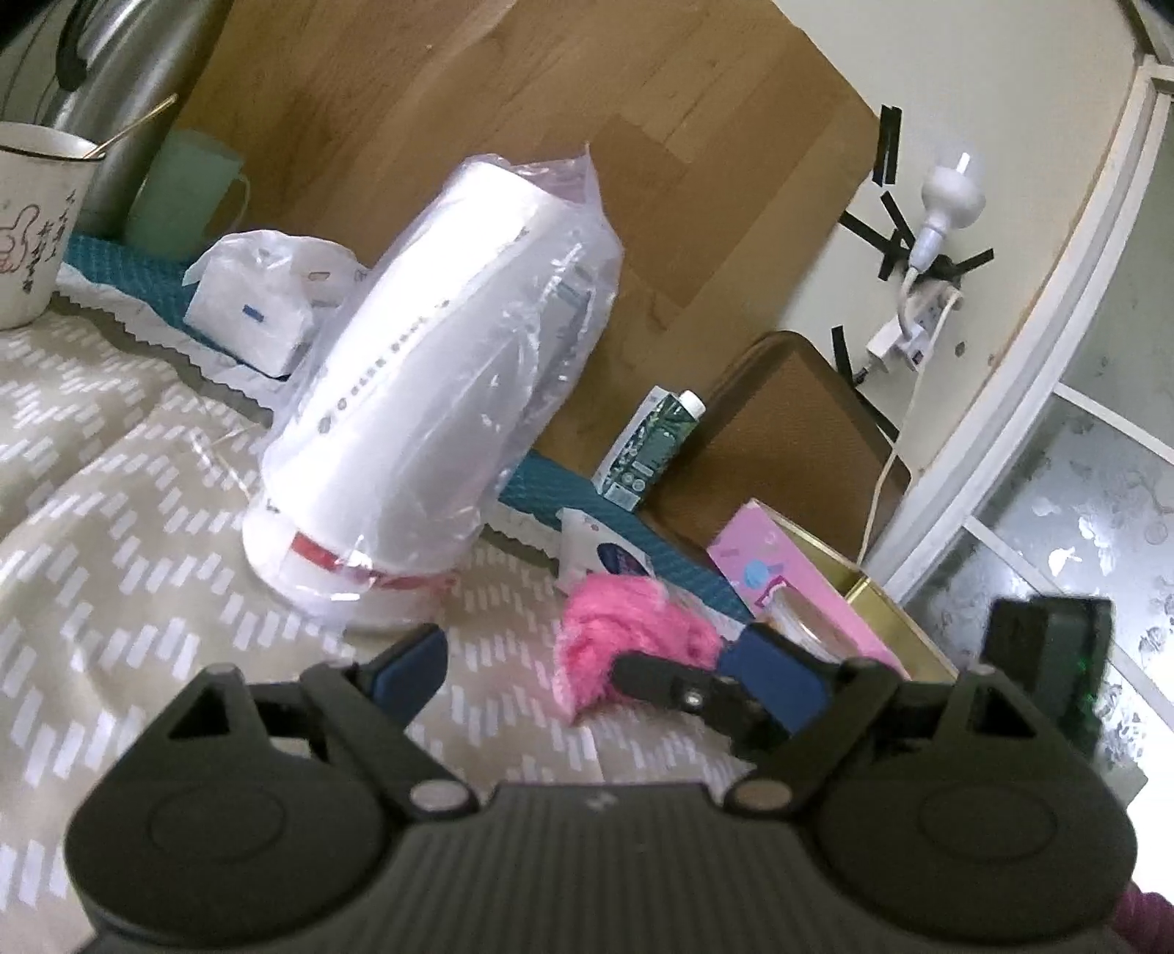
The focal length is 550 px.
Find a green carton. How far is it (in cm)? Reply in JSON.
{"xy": [654, 448], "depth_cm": 51.0}
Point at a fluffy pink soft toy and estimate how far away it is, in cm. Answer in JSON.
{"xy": [624, 646], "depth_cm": 20.8}
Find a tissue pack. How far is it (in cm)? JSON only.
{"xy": [602, 558], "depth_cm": 32.4}
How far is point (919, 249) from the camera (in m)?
0.465
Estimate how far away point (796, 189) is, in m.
0.474
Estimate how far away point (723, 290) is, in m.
0.514
